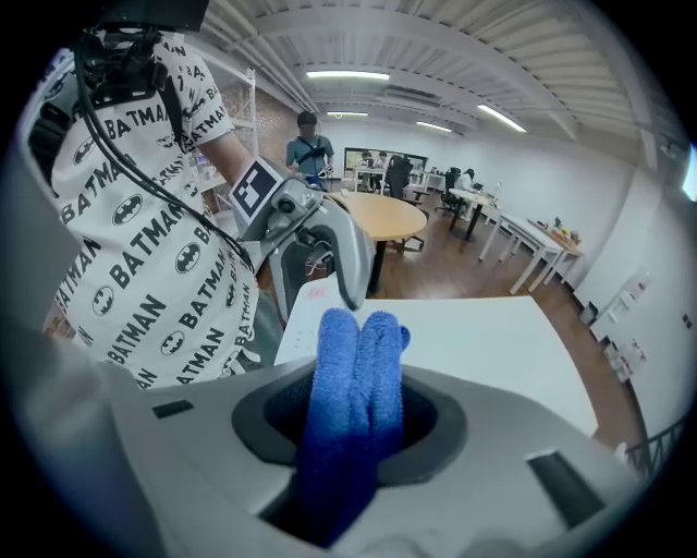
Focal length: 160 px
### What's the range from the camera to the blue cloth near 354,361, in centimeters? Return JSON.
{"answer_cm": 7.6}

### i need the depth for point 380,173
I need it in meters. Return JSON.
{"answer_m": 3.735}

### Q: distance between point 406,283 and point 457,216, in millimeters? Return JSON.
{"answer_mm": 2536}

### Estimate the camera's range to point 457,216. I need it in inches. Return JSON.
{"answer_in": 119.1}

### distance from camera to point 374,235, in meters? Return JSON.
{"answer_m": 0.811}

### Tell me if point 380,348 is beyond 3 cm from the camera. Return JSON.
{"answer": true}

